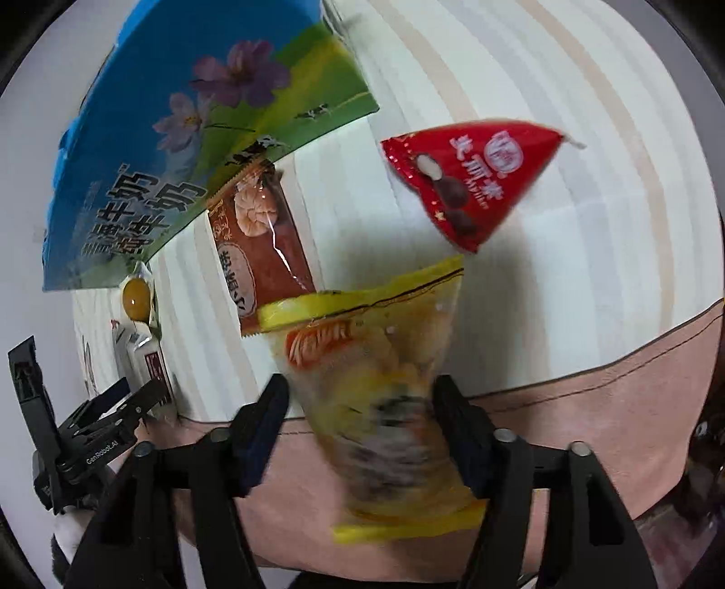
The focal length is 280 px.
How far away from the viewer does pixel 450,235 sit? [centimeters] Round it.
Pixel 450,235 has a depth from the camera of 12cm.
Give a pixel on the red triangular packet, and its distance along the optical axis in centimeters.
476,181, 10cm
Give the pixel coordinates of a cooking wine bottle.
This image doesn't seem to have a cooking wine bottle in it.
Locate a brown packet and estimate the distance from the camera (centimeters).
263,245, 16cm
